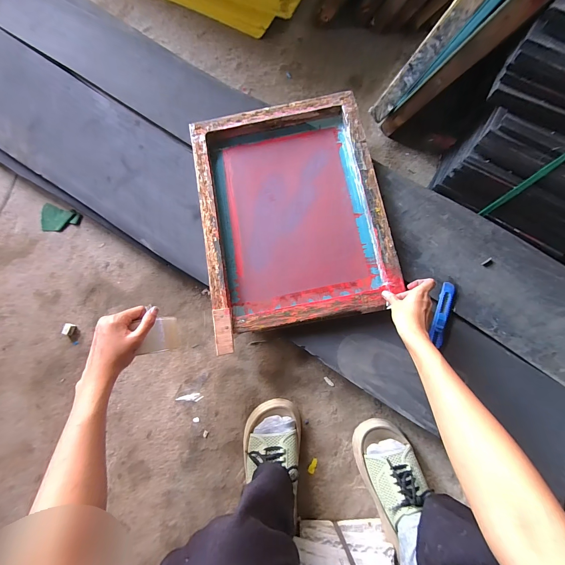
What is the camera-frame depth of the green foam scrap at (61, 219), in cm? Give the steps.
Opposite edges: (40, 217), (82, 217)
Real size across the line of sight ~ 9.6 cm
Apparent size = 82 - 40 = 42 px
Focal length ~ 280 px
Distance = focal length * real size / apparent size = 280 * 9.6 / 42 = 64.0 cm
